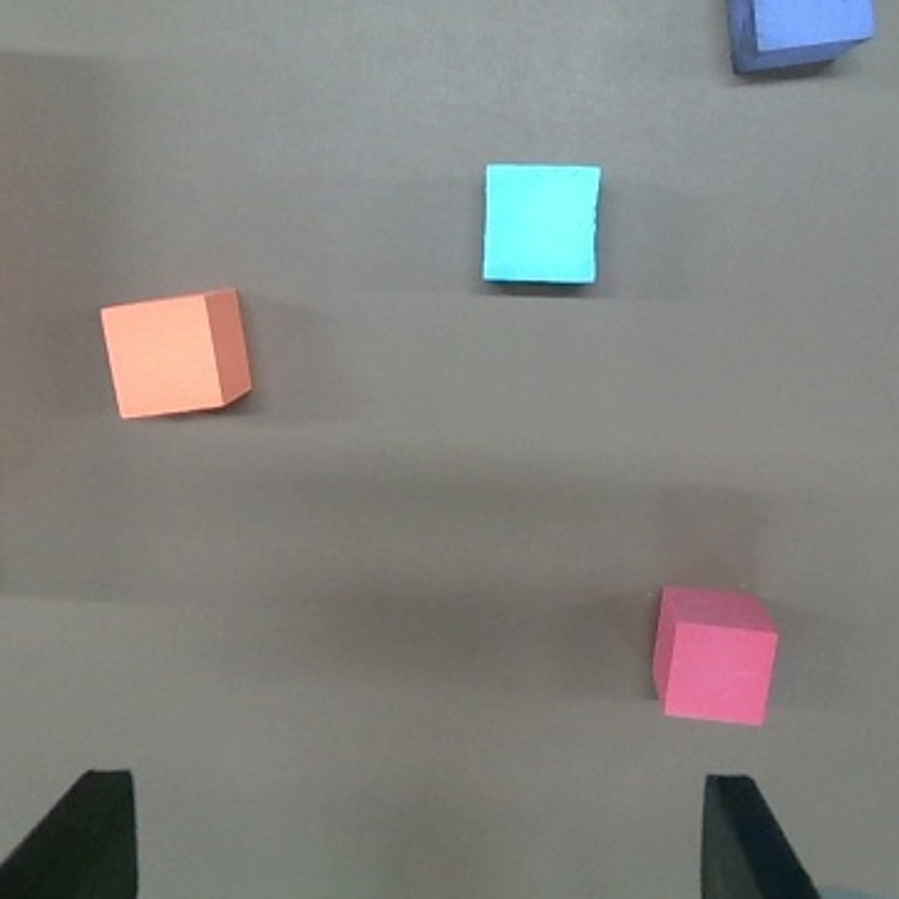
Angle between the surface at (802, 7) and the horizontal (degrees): 6
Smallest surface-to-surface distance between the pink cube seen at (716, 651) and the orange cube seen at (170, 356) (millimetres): 273
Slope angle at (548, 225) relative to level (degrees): 3
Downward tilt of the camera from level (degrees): 77
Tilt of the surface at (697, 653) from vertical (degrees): 87
